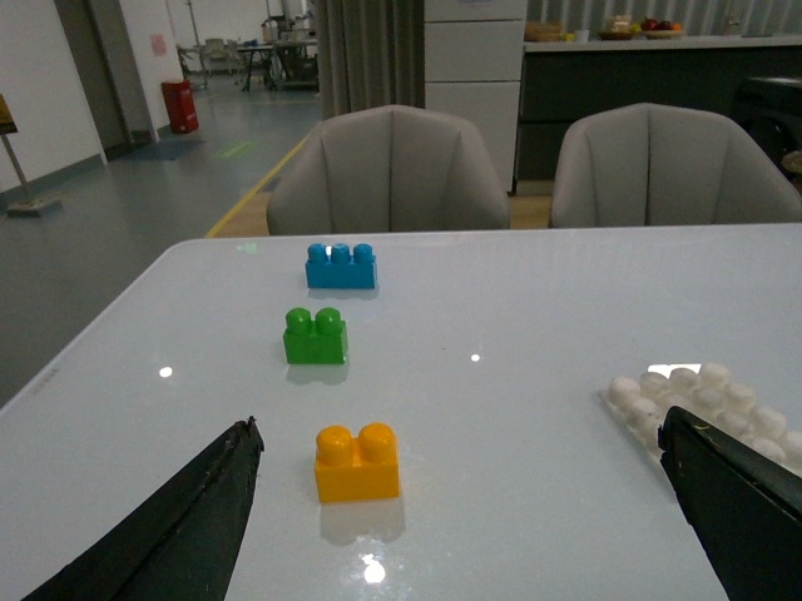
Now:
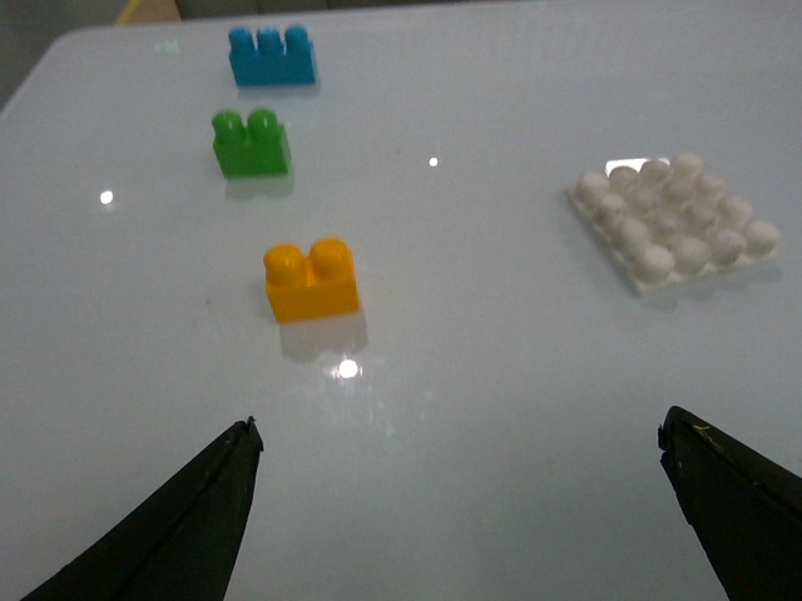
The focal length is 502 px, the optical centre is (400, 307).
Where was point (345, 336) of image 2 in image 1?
[383, 521]
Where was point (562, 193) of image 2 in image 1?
[595, 394]
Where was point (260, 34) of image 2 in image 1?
[333, 248]
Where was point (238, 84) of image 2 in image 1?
[309, 286]
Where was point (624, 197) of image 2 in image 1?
[656, 401]
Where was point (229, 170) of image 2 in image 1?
[293, 357]
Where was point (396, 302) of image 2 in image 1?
[435, 490]
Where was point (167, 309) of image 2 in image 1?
hidden
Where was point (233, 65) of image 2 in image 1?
[308, 271]
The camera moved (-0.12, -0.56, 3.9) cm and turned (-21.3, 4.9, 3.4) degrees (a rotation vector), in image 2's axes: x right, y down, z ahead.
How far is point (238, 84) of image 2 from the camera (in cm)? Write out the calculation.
In image 1: (309, 286)
Lens distortion: small
Without the rotation = (309, 286) rotated by (21.3, -4.9, -3.4) degrees = (246, 92)
Shift in x = 246 - 238 = 8 px, too small to triangulate
Estimated depth ≈ 60.4 cm
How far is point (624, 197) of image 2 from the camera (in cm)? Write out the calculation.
In image 1: (656, 401)
Lens distortion: small
Without the rotation = (656, 401) rotated by (21.3, -4.9, -3.4) degrees = (604, 198)
Shift in x = 604 - 624 = -20 px
Pixels from centre = 604 - 400 = 204 px
Depth = (focal length · move right - pixels from centre · move ahead) / shift = (502 · (-0.12) - 204 · 3.9) / (-20) = (-60.24 - 795.6) / (-20) = -855.84 / (-20) = 42.8 cm
